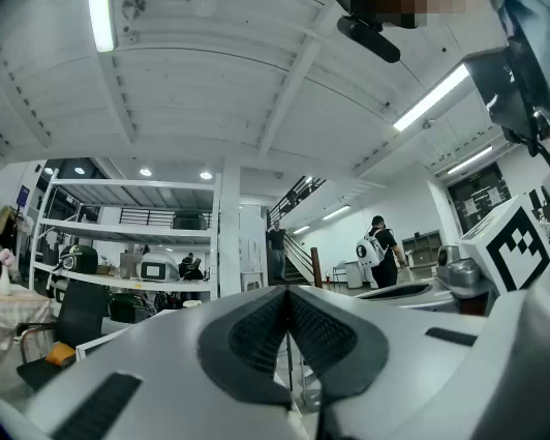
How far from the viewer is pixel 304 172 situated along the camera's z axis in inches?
98.89

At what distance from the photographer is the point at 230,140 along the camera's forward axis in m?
2.06

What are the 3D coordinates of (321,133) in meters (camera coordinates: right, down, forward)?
(0.658, -1.262, 1.999)

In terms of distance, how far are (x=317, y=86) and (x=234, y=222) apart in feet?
5.88

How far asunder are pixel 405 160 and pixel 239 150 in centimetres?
339.6

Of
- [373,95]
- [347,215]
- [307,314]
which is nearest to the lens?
[307,314]

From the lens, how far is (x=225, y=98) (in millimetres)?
1434

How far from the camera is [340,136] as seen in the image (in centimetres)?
205.1

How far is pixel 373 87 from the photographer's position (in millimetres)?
1236

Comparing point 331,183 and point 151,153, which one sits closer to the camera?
point 151,153

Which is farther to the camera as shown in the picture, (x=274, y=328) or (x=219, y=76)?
(x=219, y=76)

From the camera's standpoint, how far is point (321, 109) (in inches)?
63.45

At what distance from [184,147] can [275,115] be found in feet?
4.36

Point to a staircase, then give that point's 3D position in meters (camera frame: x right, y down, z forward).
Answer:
[294,264], at (0.622, 1.481, 5.029)

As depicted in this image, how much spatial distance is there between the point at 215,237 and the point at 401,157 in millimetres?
3632

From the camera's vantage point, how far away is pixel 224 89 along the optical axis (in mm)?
1319

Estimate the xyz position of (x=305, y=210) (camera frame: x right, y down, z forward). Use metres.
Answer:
(1.011, -0.306, 5.074)

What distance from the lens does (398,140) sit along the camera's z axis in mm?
1926
